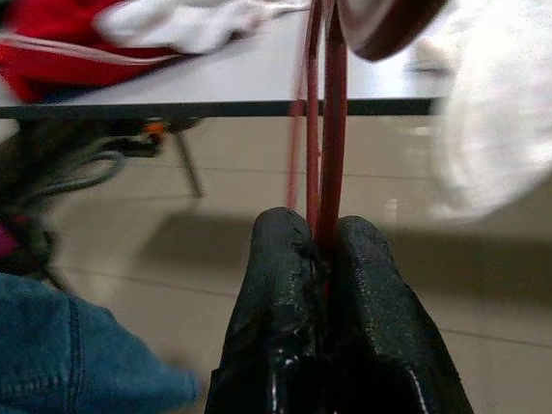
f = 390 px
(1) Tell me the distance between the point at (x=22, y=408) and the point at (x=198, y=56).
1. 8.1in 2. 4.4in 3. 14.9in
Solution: 3.
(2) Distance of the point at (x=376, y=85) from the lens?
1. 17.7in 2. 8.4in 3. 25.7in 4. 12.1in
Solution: 4.
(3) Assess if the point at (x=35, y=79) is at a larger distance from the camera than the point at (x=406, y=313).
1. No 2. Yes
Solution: 2.
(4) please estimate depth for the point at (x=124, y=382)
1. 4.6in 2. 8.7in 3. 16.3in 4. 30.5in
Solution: 3.
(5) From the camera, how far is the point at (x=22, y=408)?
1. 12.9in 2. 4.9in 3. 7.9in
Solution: 1.
